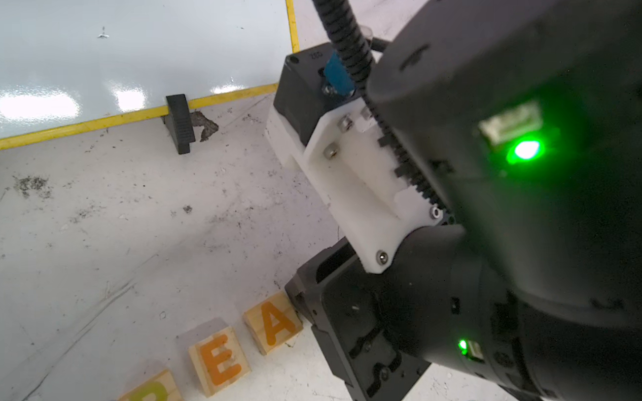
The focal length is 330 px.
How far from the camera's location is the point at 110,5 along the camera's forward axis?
209mm

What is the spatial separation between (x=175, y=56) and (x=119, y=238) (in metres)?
0.124

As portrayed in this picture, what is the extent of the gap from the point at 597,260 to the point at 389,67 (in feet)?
0.175

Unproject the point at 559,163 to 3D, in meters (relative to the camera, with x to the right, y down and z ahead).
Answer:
(0.036, -0.005, 0.055)

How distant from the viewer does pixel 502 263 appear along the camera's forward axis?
78 mm

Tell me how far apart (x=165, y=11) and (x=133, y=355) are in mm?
210

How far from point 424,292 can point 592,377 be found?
0.171ft

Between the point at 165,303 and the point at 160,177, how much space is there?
8.9cm

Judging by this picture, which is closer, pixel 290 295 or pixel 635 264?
pixel 635 264

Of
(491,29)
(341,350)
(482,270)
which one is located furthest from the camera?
(341,350)

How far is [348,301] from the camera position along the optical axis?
0.137 metres

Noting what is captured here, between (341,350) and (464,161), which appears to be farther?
(341,350)

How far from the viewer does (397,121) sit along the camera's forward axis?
7.0cm

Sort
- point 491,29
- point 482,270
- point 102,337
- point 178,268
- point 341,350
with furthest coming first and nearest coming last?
point 178,268, point 102,337, point 341,350, point 482,270, point 491,29

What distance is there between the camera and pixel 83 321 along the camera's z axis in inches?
7.30

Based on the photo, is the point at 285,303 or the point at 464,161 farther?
the point at 285,303

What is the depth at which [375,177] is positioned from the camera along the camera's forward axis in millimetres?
150

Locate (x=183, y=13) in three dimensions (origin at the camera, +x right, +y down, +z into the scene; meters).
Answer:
(-0.095, -0.118, 0.232)

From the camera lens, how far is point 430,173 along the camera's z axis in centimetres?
7.6

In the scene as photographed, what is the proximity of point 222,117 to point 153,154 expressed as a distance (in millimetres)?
66

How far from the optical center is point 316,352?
0.228 meters

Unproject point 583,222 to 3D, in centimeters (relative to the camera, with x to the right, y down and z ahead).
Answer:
(4.3, 0.4, 5.9)

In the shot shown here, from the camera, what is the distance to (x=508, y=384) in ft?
0.365
